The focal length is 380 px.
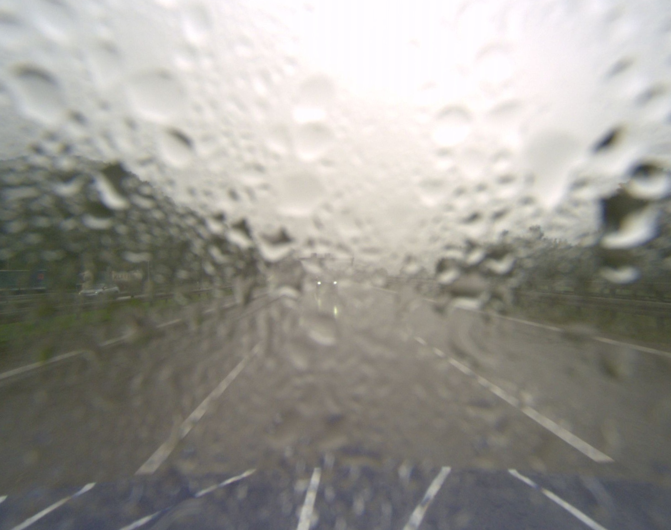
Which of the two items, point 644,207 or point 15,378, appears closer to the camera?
point 15,378

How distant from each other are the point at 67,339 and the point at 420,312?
1210 centimetres

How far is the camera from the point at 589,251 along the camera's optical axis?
72779 millimetres

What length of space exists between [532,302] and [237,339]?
980 centimetres

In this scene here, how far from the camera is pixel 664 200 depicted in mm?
35663

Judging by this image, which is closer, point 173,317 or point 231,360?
point 231,360

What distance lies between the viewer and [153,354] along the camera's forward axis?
317 inches

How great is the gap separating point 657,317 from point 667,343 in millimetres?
676

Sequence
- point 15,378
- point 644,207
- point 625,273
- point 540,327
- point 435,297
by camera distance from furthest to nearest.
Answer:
point 625,273, point 644,207, point 435,297, point 540,327, point 15,378

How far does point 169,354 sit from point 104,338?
361cm

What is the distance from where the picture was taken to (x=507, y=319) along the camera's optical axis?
1239 cm

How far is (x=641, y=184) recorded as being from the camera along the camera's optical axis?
37.0 m

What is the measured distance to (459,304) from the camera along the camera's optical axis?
1783 centimetres

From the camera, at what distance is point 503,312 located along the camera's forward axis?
14.1 metres

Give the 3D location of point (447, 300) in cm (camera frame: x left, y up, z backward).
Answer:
(-606, -199, -2111)

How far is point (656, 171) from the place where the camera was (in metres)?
37.0

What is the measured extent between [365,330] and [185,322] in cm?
769

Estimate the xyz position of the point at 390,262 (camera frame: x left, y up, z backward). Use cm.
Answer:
(-40, 1, -292)

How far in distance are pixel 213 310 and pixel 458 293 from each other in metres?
13.6

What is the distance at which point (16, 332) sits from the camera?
12.2m

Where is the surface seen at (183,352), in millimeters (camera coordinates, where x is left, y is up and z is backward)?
(3381, -1937, -8138)

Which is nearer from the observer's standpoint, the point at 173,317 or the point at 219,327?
the point at 219,327

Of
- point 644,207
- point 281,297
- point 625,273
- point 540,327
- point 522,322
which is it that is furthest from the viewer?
point 625,273
